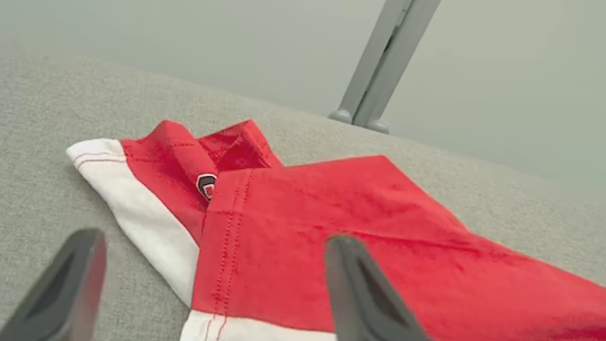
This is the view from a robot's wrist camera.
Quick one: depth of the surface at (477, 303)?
Approx. 260 millimetres.
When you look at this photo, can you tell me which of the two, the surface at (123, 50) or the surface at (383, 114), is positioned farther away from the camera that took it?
The surface at (383, 114).
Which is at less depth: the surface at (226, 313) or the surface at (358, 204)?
The surface at (226, 313).
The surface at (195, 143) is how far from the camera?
Approx. 315 millimetres.
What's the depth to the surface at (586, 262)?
Approx. 452 millimetres.
